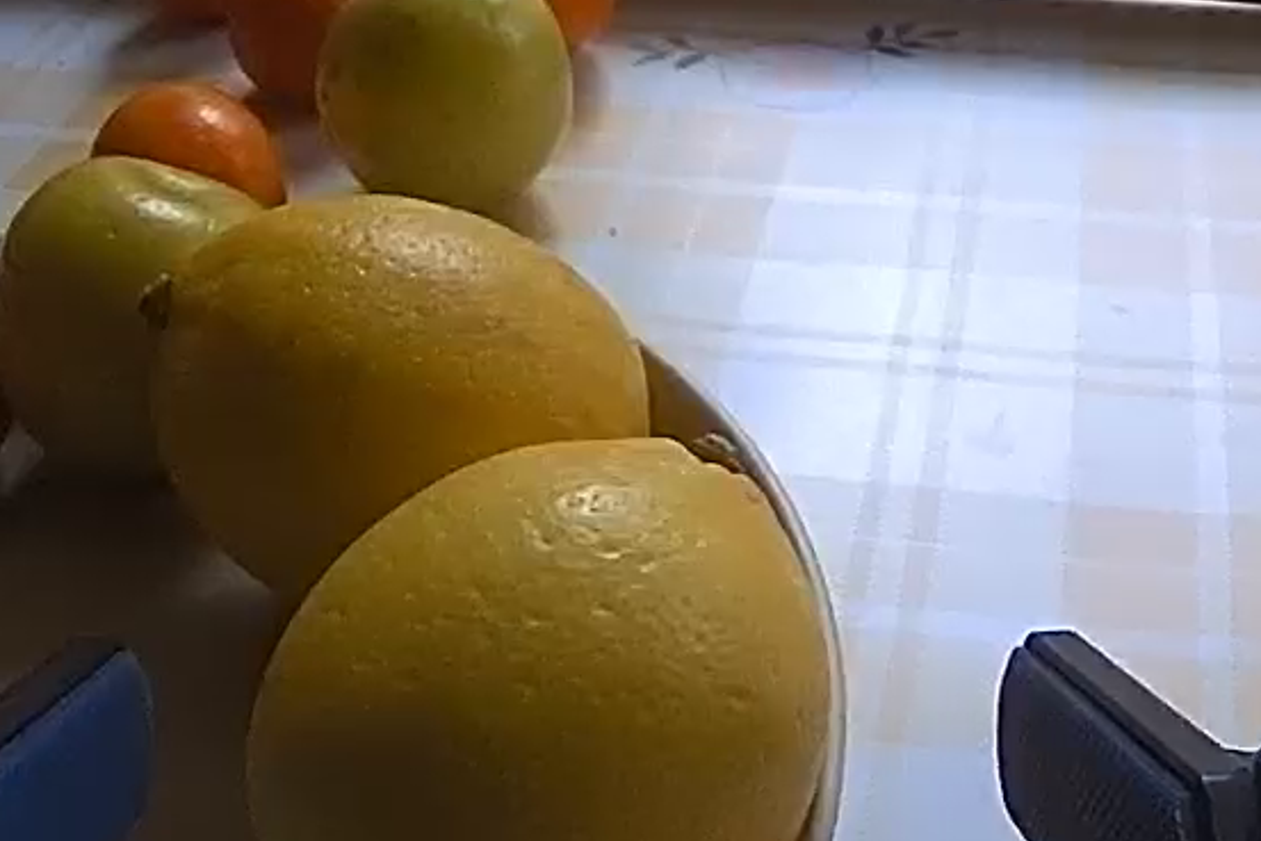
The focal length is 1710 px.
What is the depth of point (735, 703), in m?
0.130
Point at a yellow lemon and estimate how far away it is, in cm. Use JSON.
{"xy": [546, 721], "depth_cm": 12.5}
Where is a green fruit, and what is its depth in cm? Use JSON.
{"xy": [445, 94], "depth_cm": 29.0}
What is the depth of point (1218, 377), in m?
0.259
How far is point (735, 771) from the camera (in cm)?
12.9
